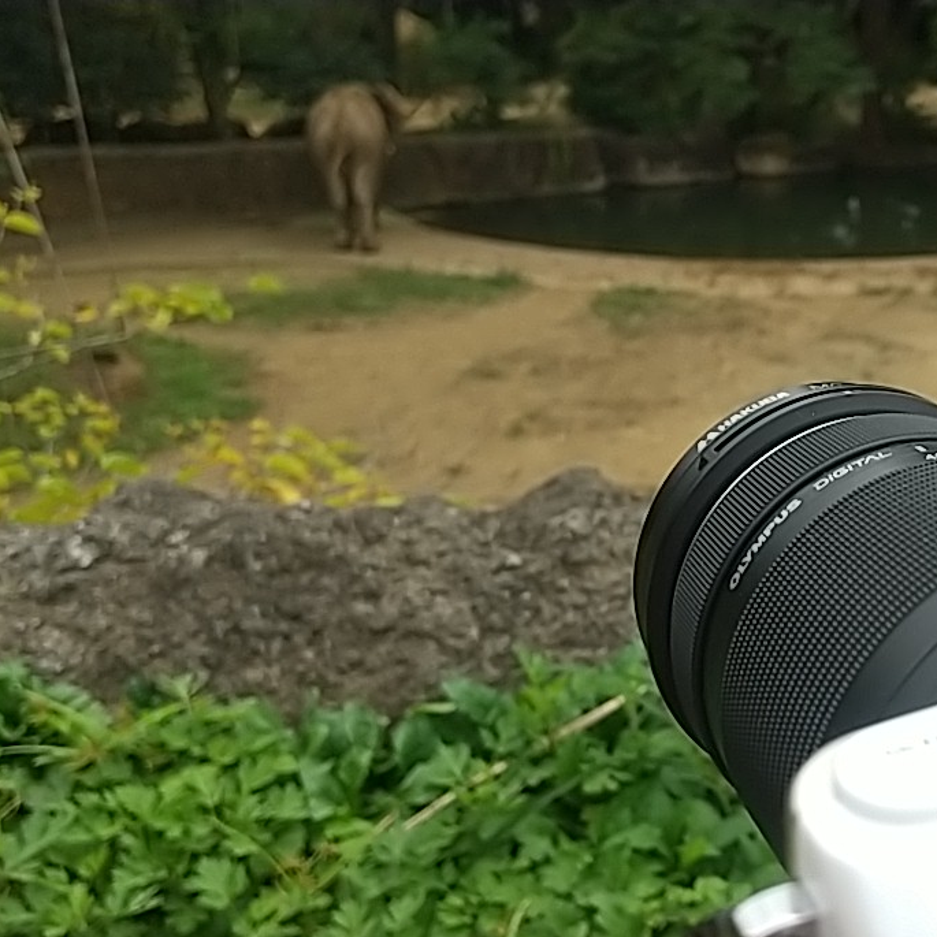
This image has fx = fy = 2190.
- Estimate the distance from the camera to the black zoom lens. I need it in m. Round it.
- Maybe 0.30 m.
